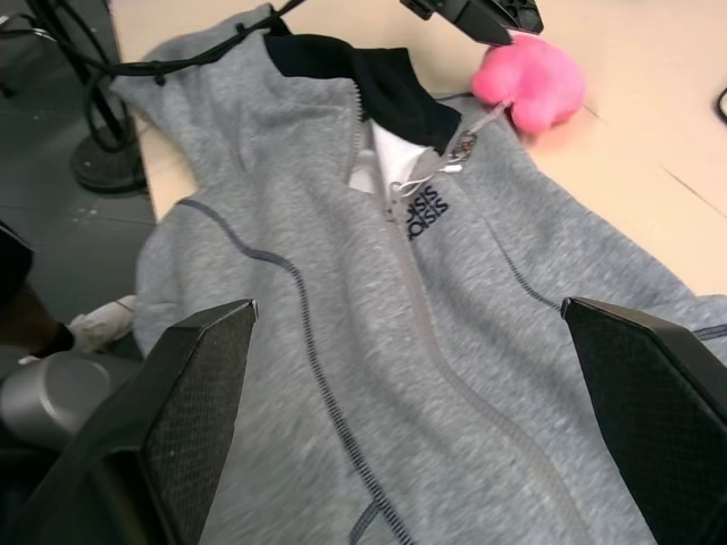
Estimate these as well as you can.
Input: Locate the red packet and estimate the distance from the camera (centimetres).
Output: Red packet not found
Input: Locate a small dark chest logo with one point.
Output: (423, 212)
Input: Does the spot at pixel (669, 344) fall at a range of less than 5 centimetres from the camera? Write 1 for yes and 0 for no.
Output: 0
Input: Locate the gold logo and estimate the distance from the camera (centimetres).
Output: Not in this picture
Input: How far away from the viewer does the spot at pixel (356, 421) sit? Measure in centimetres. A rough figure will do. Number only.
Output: 22
